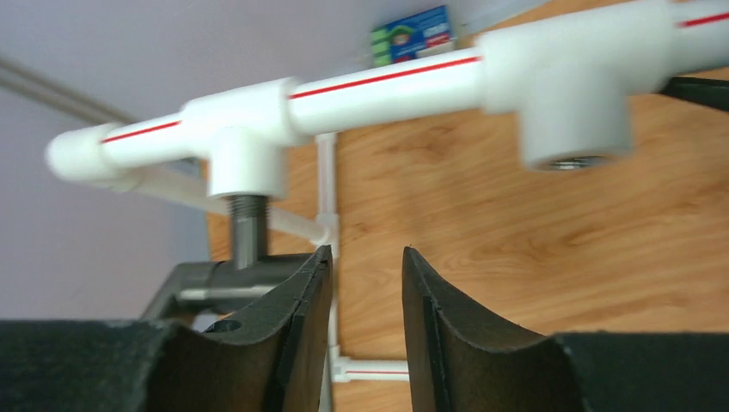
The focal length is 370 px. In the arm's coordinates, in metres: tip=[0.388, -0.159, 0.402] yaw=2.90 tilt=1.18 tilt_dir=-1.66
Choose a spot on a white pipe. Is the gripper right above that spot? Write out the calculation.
White pipe: pixel (426, 86)
Spot straight below the gripper: (468, 293)
Offset right in the image ~ 0.028 m (as if seen from straight overhead; perspective puts the point's pixel left of the landing spot)
Offset up in the image ~ 0.068 m
Image right, in the arm's axes = (cos(yaw), sin(yaw)) = (cos(2.90), sin(2.90)) = (-0.971, 0.239)
Image up, in the arm's axes = (-sin(yaw), cos(yaw)) = (-0.239, -0.971)
Move = offset right * image right + offset up * image up = 0.028 * (-0.971, 0.239) + 0.068 * (-0.239, -0.971) = (-0.043, -0.059) m
Goal = tip + move = (0.388, -0.159) + (-0.043, -0.059) = (0.345, -0.218) m
Length of the move = sqrt((-0.043)**2 + (-0.059)**2) = 0.073 m
Lined up (within 0.02 m)? 0.073 >= 0.02, so no
